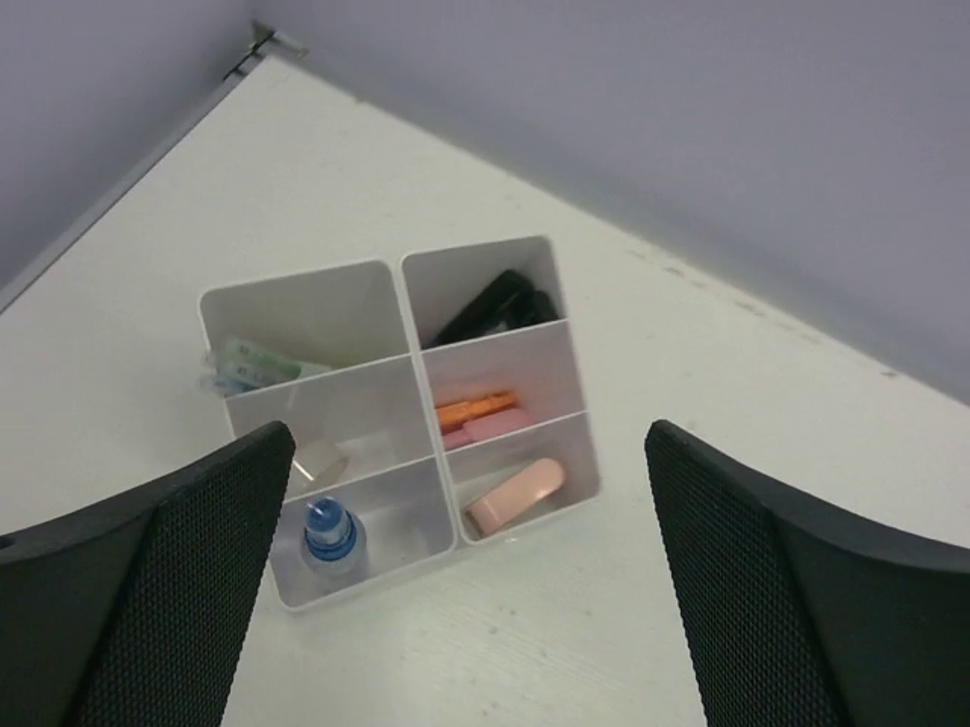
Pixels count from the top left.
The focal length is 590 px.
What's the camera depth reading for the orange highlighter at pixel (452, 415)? 15.6 in
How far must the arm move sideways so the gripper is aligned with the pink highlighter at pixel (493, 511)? 0.3 in to the right
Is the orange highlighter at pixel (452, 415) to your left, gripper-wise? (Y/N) Y
